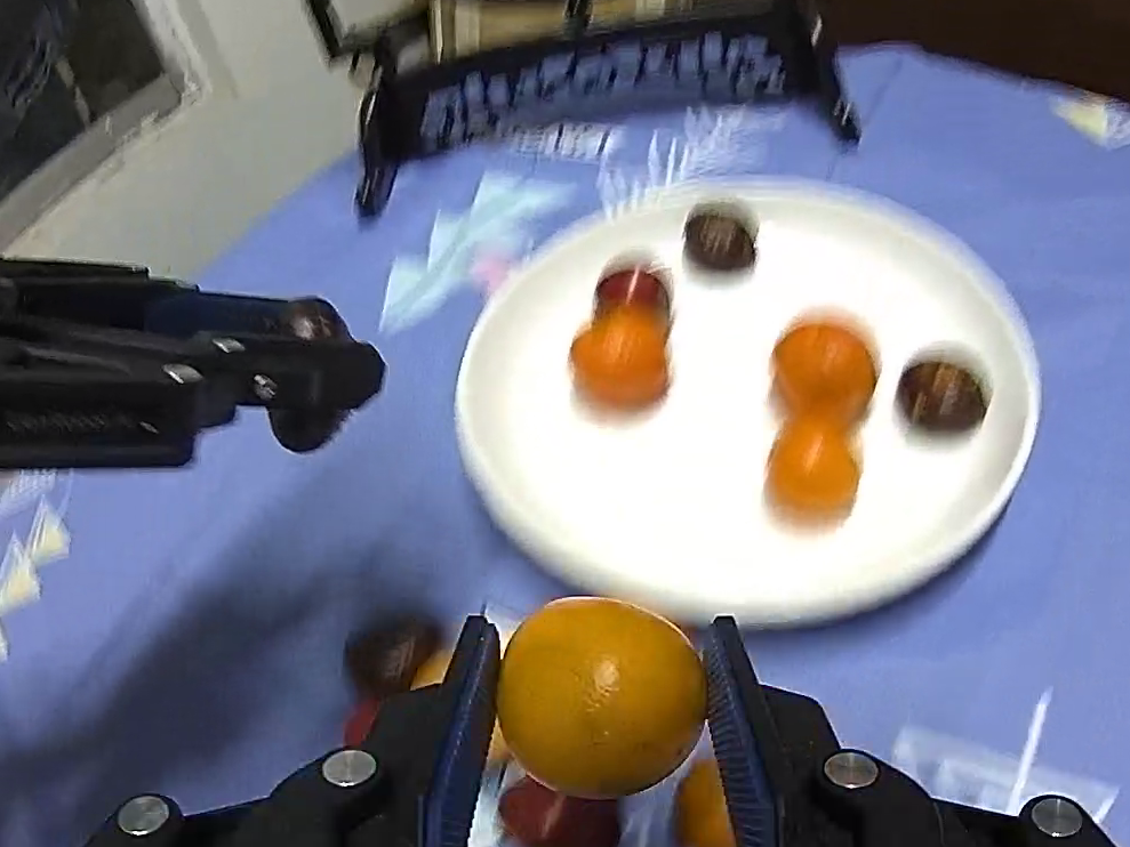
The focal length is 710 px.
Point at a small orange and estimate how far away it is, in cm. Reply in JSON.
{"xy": [824, 369], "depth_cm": 27.1}
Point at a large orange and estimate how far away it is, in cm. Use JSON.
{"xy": [601, 688], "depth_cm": 10.5}
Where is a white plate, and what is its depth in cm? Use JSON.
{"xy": [652, 513], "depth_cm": 28.4}
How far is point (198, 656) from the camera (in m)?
0.29
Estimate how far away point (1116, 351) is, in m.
0.29
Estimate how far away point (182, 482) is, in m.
0.36
